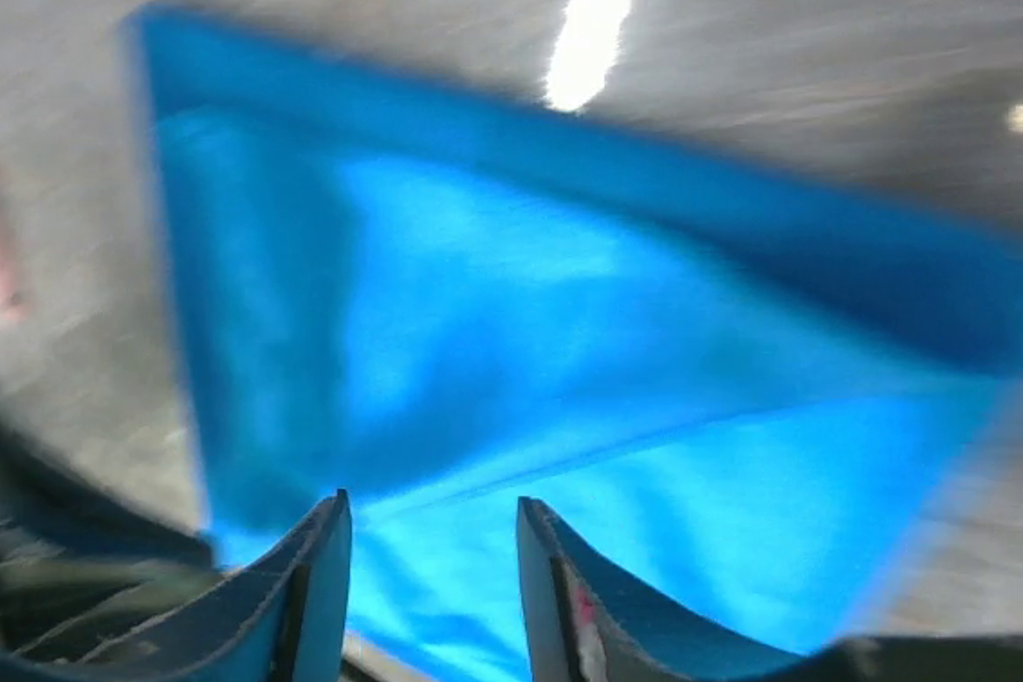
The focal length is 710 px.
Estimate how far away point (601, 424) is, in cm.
19.7
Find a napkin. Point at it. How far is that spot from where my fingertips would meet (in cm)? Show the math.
Where the fingertips would meet: pixel (433, 513), depth ≈ 14.9 cm
Napkin: pixel (590, 341), depth ≈ 18.6 cm
Forward = object depth − fingertip depth = 18.6 − 14.9 = 3.7 cm
Right of the fingertips ≈ 4.1 cm
Down from the fingertips ≈ -4.0 cm
Straight-line distance = √(forward² + right² + down²) = √(3.7² + 4.1² + (-4.0)²) = 6.8 cm
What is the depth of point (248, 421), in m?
0.282
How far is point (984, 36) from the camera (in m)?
0.122
